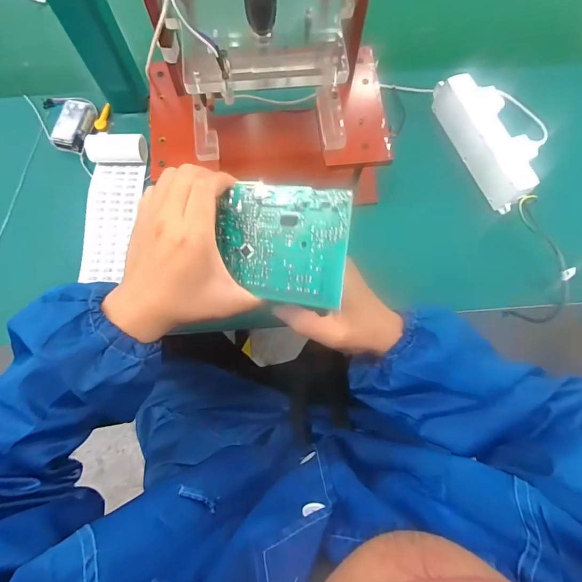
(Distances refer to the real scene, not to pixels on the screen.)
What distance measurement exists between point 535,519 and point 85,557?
299 millimetres

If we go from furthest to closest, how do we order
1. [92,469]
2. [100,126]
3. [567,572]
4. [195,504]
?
[92,469] > [100,126] > [195,504] > [567,572]

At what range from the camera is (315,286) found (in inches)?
11.50

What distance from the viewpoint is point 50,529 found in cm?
27.3

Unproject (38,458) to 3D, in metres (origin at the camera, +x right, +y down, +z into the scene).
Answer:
(-0.194, 0.128, 0.292)

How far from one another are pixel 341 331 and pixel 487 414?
0.16 m

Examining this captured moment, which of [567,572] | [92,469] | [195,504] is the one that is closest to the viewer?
[567,572]

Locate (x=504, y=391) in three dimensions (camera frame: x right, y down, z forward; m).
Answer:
(0.194, 0.091, 0.346)

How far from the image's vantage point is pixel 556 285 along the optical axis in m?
0.44

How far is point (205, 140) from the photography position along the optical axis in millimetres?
381

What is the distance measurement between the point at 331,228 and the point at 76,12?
1.174 ft

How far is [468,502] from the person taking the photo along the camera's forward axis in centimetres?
30.2

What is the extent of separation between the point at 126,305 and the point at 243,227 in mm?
110

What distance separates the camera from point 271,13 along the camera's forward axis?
298 mm

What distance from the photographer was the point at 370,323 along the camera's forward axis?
0.35 m

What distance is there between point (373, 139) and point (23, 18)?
712 mm

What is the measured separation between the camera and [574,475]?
29.6 cm

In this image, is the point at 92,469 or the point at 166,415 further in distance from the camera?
the point at 92,469

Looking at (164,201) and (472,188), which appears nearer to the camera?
(164,201)

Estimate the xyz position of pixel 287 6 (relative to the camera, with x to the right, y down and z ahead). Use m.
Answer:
(-0.003, -0.264, 0.354)

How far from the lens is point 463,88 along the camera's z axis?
1.535 feet

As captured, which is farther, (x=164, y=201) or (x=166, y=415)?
(x=166, y=415)

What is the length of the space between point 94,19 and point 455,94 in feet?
1.37
